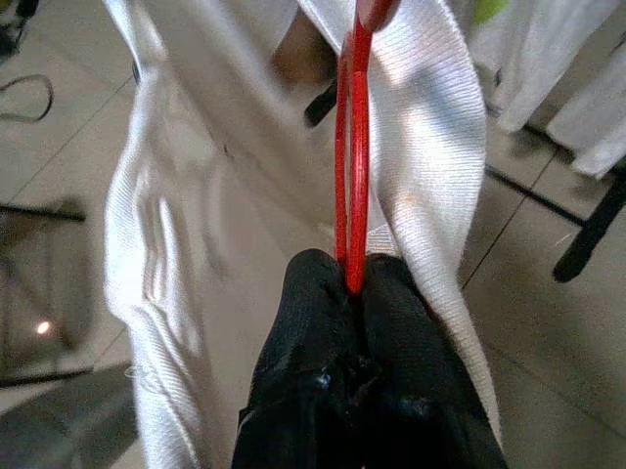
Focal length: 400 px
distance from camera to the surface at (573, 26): 497 mm.
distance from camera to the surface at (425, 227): 92 mm.
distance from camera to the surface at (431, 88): 94 mm.
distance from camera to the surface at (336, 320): 66 mm.
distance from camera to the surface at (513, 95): 708 mm.
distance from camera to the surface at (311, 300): 69 mm.
